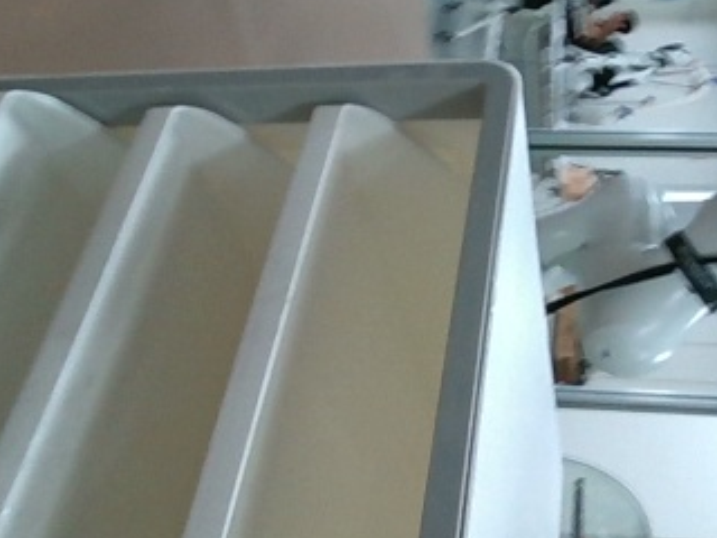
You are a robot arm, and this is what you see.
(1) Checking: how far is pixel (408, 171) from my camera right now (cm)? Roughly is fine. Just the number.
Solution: 34
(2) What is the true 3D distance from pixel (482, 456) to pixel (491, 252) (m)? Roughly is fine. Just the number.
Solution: 0.06
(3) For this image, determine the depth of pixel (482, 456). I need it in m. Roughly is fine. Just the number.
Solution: 0.24
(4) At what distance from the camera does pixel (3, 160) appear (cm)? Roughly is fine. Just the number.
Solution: 35
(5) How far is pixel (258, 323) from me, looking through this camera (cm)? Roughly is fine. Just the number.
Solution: 28
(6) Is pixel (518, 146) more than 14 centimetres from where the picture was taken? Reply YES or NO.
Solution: YES.
